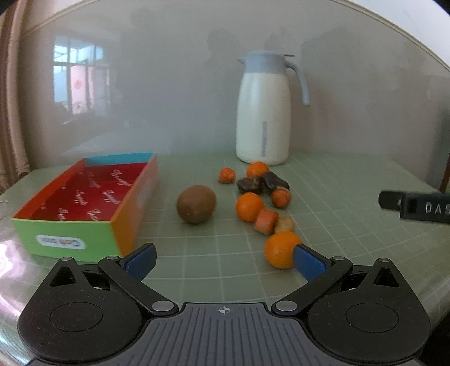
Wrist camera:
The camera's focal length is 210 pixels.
* **closer: the brown kiwi seen at (196, 207) or the bright cardboard box seen at (84, 205):** the brown kiwi
* **the brown kiwi seen at (196, 207) width across:** 49 millimeters
* **range the brown kiwi seen at (196, 207) to the bright cardboard box seen at (84, 205):** 211 millimeters
